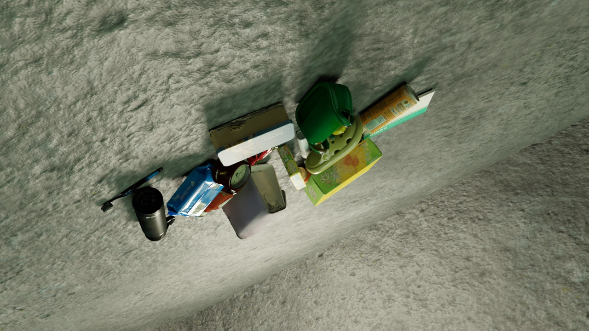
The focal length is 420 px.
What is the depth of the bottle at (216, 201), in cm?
114.2
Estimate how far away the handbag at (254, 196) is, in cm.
115.8
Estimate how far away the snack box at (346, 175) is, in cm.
121.8
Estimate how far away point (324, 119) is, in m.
0.844
